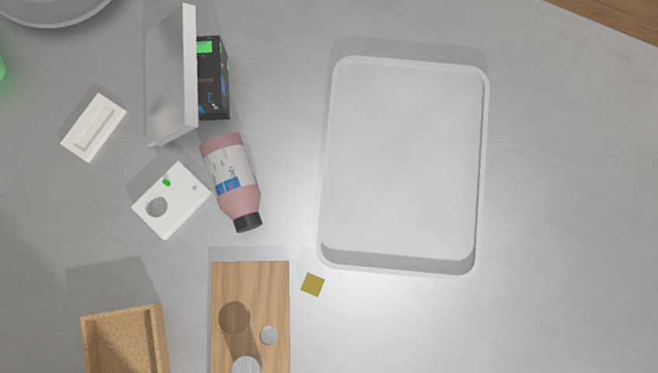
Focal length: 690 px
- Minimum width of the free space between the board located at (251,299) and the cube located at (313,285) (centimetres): 1.2 centimeters
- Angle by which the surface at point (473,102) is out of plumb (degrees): 90°
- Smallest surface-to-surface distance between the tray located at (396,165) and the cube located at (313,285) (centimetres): 1.4 centimeters
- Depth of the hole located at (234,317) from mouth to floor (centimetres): 0.8 centimeters
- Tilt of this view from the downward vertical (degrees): 10°
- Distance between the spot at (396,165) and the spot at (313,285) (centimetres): 16.5 centimeters
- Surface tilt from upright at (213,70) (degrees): 90°
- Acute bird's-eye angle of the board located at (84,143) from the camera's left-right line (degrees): 56°
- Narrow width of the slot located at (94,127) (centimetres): 1.7 centimeters
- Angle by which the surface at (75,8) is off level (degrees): 1°
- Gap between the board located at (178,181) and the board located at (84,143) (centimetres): 7.6 centimeters
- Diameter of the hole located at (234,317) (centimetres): 3.5 centimeters
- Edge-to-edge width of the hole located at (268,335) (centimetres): 2.0 centimeters
